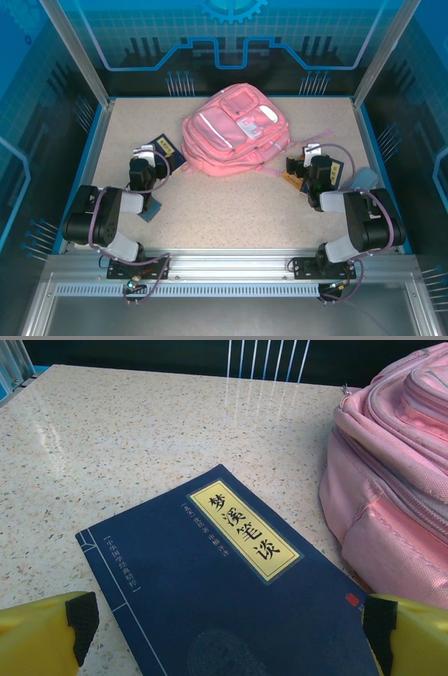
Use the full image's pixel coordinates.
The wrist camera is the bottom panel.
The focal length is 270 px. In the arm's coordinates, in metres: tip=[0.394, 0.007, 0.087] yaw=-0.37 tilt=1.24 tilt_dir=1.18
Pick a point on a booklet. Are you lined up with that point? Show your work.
Booklet: pixel (231, 599)
Spot straight below the gripper: (217, 664)
Offset right in the image ≈ 0.007 m
Offset up in the image ≈ 0.036 m
Image right, in the arm's axes = (cos(yaw), sin(yaw)) = (cos(-0.37), sin(-0.37)) = (0.932, -0.362)
Image up, in the arm's axes = (-sin(yaw), cos(yaw)) = (0.362, 0.932)
Move = offset right * image right + offset up * image up = 0.007 * (0.932, -0.362) + 0.036 * (0.362, 0.932) = (0.020, 0.031) m
Goal = tip + move = (0.394, 0.007) + (0.020, 0.031) = (0.414, 0.038) m
Length of the move = sqrt(0.020^2 + 0.031^2) = 0.037 m
Lined up (within 0.02 m)? 0.037 >= 0.02, so no
